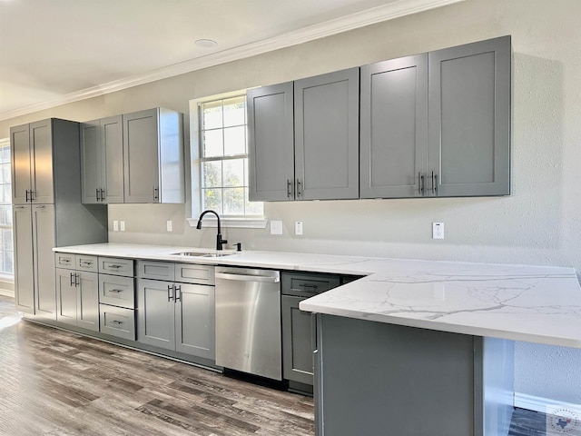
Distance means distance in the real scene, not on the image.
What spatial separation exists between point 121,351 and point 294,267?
206cm

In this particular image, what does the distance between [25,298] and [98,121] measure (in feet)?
7.51

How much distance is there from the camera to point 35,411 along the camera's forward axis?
258 centimetres

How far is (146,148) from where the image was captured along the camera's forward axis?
392 centimetres

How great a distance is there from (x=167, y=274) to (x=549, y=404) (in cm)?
289

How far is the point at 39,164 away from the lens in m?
4.48

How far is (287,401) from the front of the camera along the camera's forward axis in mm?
2676

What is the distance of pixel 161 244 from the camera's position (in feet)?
14.2

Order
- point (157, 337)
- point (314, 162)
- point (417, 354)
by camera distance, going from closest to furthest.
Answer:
point (417, 354) < point (314, 162) < point (157, 337)

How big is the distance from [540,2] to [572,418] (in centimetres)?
255

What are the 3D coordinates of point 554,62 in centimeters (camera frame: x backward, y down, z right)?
(-243, -95, 161)

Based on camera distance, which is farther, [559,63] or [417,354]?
[559,63]

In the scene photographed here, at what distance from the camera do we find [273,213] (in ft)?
11.6

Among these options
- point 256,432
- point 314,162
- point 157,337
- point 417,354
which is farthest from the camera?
point 157,337

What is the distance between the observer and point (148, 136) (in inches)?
154

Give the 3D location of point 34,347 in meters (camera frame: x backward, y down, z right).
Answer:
(-3.80, 1.23, -2.44)

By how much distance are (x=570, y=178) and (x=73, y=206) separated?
4655mm

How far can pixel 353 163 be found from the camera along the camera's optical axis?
271 centimetres

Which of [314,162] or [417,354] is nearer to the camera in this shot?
[417,354]

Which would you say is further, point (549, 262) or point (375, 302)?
point (549, 262)

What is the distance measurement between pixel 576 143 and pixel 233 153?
271 centimetres

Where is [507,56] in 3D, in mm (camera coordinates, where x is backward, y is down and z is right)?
(-2205, -892, 1203)

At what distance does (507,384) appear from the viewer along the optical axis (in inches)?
86.4
